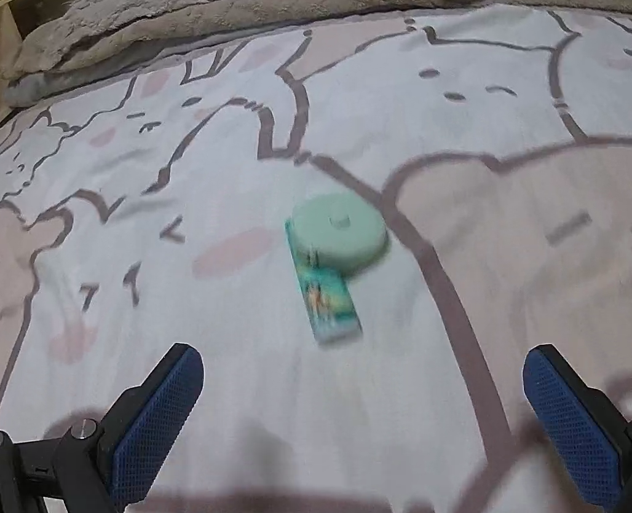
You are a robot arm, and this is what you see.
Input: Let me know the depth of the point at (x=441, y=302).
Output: 165mm.
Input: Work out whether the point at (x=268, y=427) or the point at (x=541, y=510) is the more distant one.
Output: The point at (x=268, y=427).
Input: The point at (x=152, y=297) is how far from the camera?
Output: 209mm.
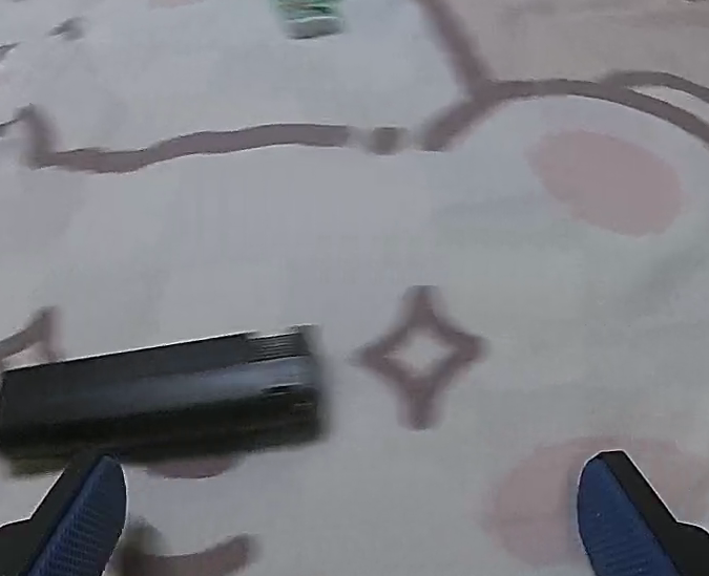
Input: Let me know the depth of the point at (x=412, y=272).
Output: 158mm.
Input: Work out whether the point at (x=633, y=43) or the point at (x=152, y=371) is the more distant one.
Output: The point at (x=633, y=43).
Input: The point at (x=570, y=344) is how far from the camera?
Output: 138mm.
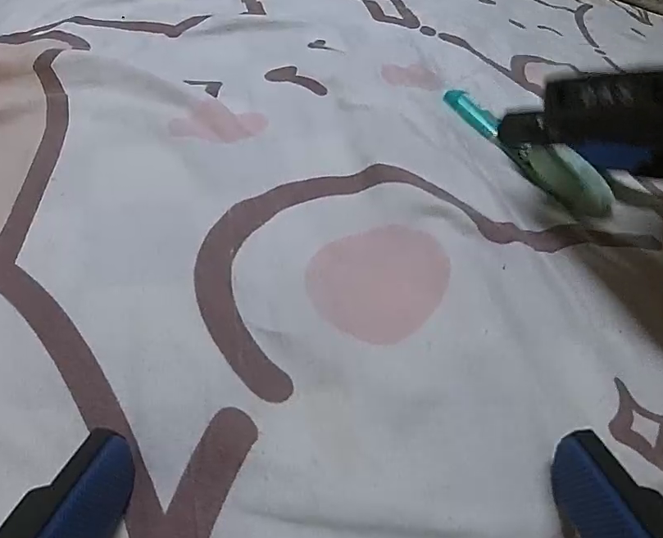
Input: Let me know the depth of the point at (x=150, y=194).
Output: 168mm.
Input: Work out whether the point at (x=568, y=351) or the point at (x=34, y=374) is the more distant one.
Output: The point at (x=568, y=351).
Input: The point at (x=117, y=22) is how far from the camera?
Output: 285mm.
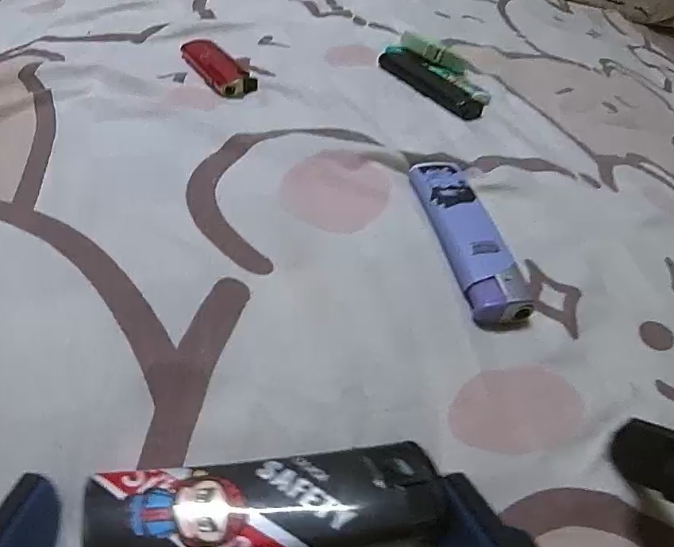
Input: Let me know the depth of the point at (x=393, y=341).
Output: 142mm.
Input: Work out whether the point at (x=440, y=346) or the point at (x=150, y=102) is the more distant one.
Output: The point at (x=150, y=102).
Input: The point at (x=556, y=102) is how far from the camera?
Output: 328mm.
